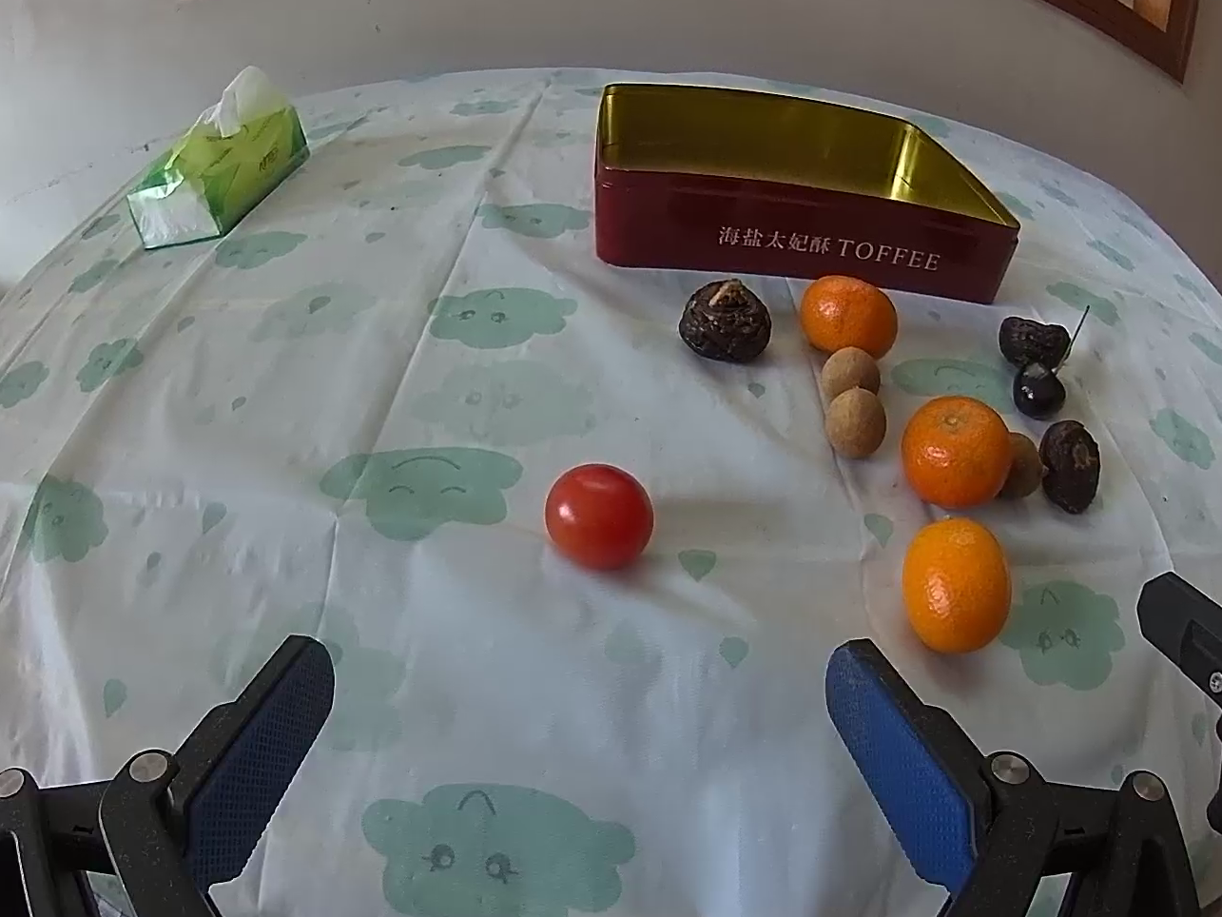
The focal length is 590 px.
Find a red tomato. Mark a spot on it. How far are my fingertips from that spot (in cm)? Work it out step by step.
Where the fingertips would meet: pixel (578, 622), depth: about 13.1 cm
Red tomato: pixel (598, 515), depth: about 16.0 cm
Forward = object depth - fingertip depth = 16.0 - 13.1 = 2.9 cm
Right of the fingertips: about 0.5 cm
Down from the fingertips: about -2.2 cm
Straight-line distance = sqrt(forward^2 + right^2 + down^2) = sqrt(2.9^2 + 0.5^2 + (-2.2)^2) = 3.7 cm
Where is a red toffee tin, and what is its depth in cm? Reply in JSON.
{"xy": [804, 245], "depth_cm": 25.8}
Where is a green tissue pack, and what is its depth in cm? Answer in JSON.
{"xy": [221, 169], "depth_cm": 31.3}
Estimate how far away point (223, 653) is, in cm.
15.6
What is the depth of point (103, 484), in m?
0.20
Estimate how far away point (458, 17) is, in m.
0.58
